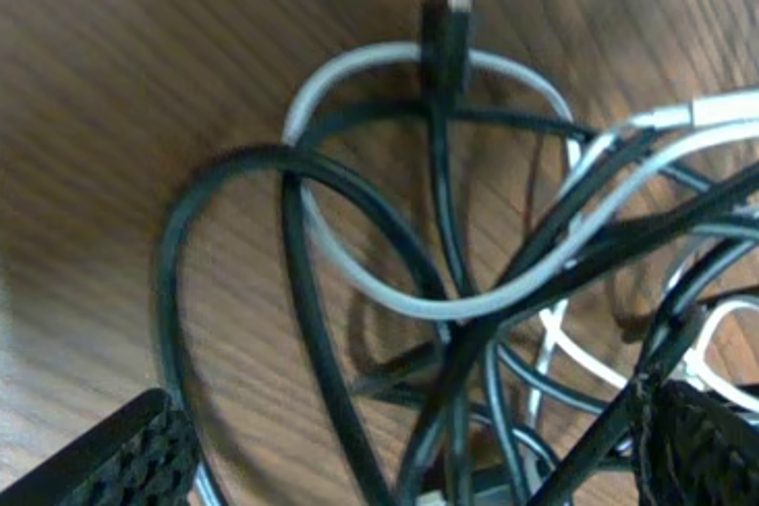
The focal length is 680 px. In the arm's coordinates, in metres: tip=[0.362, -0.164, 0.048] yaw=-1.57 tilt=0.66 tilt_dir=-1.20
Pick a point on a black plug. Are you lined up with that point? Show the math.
Black plug: pixel (444, 13)
Where the gripper would land if lowered vertically: (250, 295)
Gap right in the picture ≈ 0.043 m
Gap up in the picture ≈ 0.057 m
Picture right, in the arm's axes = (cos(yaw), sin(yaw)) = (cos(-1.57), sin(-1.57)) = (0.001, -1.000)
Picture up, in the arm's axes = (-sin(yaw), cos(yaw)) = (1.000, 0.001)
Move = gap right * picture right + gap up * picture up = 0.043 * (0.001, -1.000) + 0.057 * (1.000, 0.001) = (0.057, -0.043) m
New position = tip + move = (0.362, -0.164) + (0.057, -0.043) = (0.419, -0.207) m
Distance to move = sqrt(0.057^2 + (-0.043)^2) = 0.071 m
Lined up (within 0.02 m)? 0.071 >= 0.02, so no
